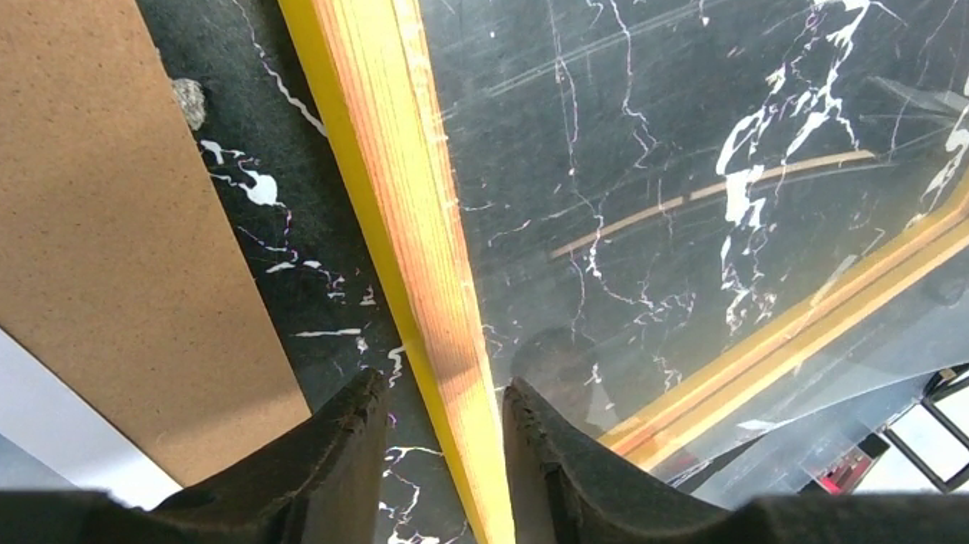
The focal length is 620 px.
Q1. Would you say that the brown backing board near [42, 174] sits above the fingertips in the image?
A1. Yes

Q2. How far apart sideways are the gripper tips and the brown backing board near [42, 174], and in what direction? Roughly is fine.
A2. Left 6 cm

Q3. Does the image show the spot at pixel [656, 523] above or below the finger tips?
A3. Below

